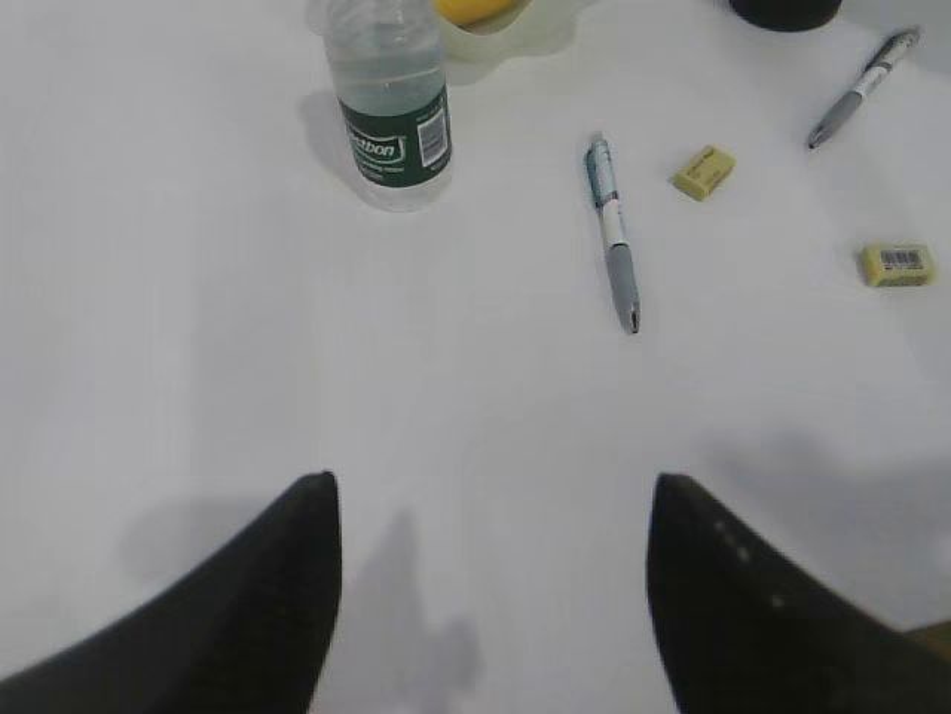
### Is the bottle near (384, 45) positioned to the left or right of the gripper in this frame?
Left.

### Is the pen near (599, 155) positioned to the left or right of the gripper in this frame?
Right.

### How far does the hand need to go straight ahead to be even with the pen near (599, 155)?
13.7 in.

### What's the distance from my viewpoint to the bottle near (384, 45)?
13.7 in.

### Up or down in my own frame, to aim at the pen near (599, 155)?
Up.

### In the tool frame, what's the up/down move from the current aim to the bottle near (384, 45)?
2.9 in up.

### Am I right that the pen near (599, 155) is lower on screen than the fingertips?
No.

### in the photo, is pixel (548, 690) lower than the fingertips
Yes.

